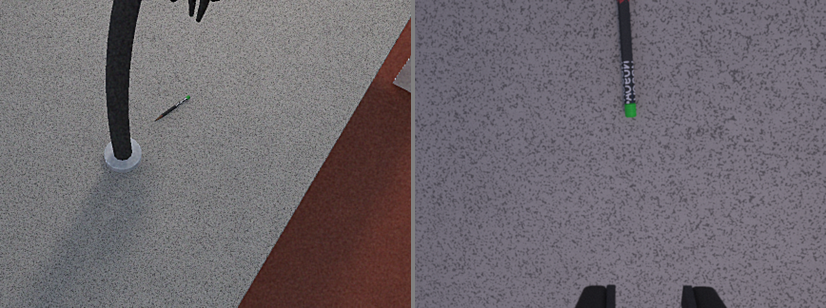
Operator: What is the distance between the camera and the pencil at x=626, y=58 in centimetres? Digits only.
Robot: 32.5
Operator: How far off is the surface at x=569, y=285 from whoever took this picture in centimetres? Digits only.
Robot: 37.7
Operator: please estimate depth for the surface at x=748, y=19
(in centimetres) Digits only.
Robot: 31.5
Operator: I want to know how far the surface at x=686, y=241 is from the camera. (in centimetres) Digits only.
Robot: 35.2
